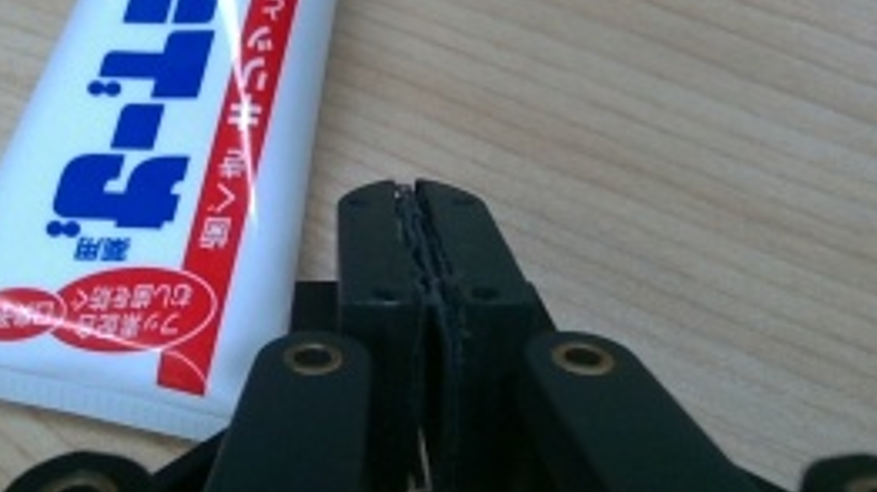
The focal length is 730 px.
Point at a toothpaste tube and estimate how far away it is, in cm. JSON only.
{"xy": [112, 302], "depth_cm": 11.0}
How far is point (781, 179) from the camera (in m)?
0.133
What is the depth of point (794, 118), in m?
0.138
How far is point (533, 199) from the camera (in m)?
0.133
